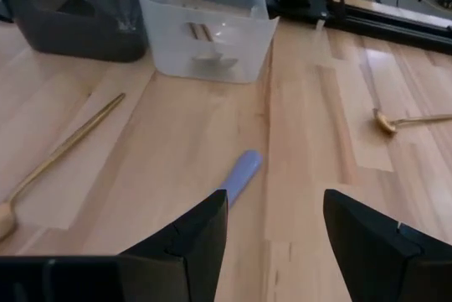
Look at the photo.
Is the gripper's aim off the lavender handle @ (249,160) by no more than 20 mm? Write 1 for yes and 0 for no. 0
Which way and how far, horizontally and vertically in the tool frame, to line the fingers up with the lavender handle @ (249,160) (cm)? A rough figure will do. left: 2 / down: 4
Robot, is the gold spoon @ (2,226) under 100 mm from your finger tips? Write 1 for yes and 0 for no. 0
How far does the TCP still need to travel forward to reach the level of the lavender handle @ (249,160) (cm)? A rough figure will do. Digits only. 13
